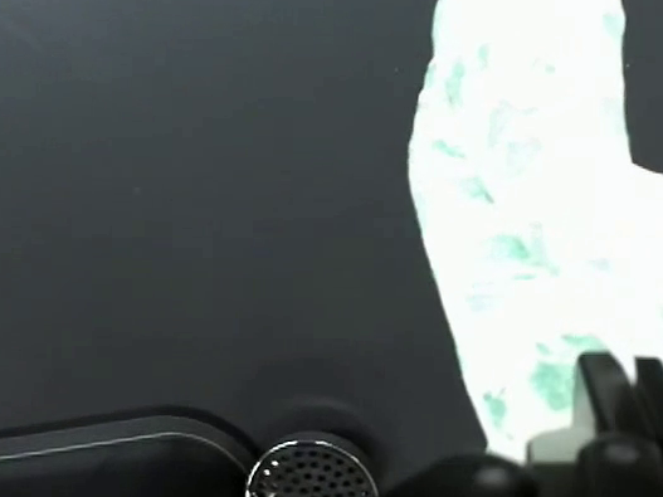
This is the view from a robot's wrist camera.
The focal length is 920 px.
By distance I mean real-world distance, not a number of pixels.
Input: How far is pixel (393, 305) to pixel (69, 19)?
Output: about 25.9 centimeters
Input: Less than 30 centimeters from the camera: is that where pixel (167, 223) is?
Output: no
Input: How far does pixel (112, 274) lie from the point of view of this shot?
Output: about 62.8 centimeters
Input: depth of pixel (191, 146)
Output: about 59.7 centimeters
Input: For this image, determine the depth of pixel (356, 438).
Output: about 63.3 centimeters
